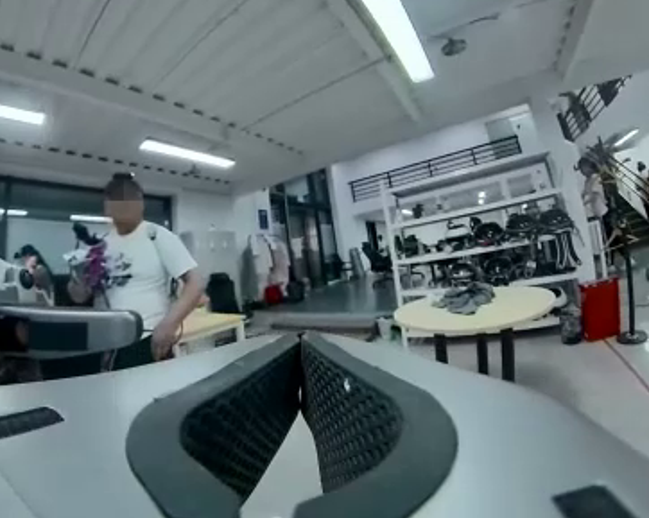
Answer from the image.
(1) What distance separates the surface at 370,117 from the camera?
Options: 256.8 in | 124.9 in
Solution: 124.9 in
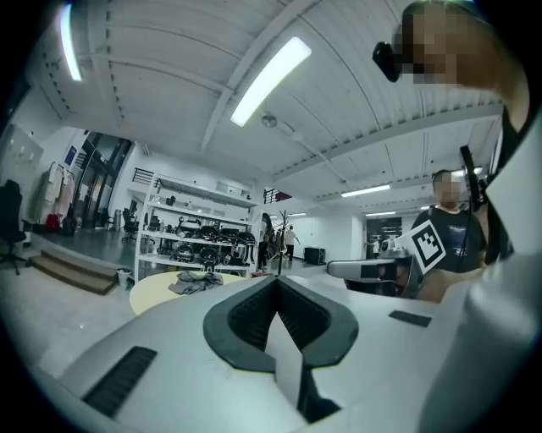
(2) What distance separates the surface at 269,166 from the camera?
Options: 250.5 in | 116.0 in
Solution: 116.0 in
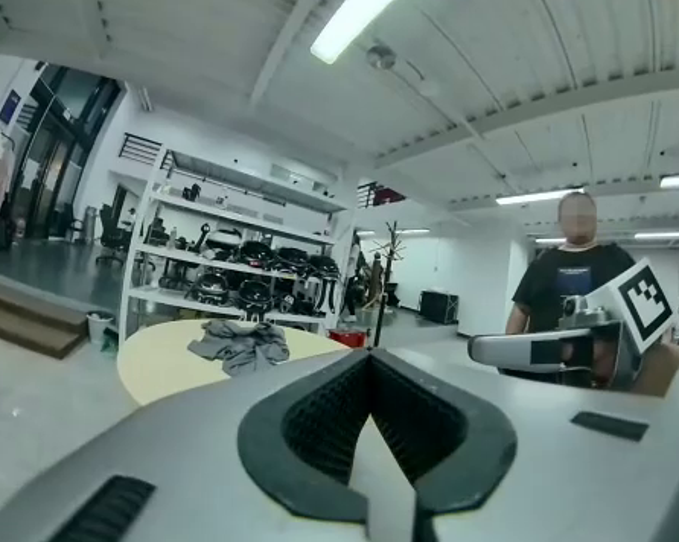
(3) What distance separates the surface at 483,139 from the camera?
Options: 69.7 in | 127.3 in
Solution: 69.7 in
